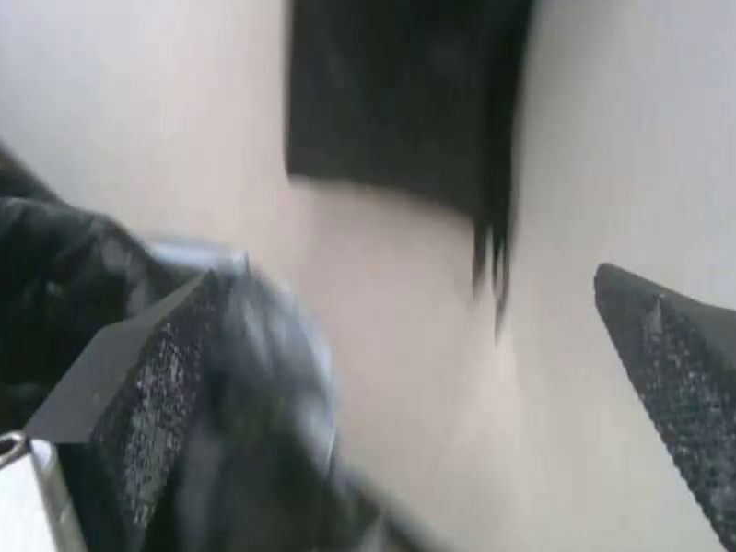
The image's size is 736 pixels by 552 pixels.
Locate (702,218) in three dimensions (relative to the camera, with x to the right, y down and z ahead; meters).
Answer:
(0.237, -0.030, 0.313)

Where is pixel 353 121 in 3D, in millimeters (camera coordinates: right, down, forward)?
(-12, -101, 390)

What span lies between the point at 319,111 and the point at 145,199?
1.541ft

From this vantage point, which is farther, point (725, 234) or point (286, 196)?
point (286, 196)

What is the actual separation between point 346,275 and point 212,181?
0.227 m

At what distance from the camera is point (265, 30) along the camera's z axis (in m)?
0.467

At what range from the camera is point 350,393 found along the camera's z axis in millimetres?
618

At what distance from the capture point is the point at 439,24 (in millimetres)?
346

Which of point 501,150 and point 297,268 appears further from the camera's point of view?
point 297,268

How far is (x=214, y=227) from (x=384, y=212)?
0.301m

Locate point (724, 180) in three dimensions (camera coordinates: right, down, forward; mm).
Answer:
(240, -48, 298)

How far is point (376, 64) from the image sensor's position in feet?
1.203

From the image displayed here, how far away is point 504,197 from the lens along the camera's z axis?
1.304 feet

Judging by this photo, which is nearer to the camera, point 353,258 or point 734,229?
point 734,229

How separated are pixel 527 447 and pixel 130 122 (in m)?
0.643

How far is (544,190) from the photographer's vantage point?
1.204 feet

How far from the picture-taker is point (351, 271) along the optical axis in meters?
0.539

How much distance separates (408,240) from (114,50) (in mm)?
475

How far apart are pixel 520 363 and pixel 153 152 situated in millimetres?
565

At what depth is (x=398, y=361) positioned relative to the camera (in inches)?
21.52

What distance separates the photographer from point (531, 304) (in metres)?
0.415
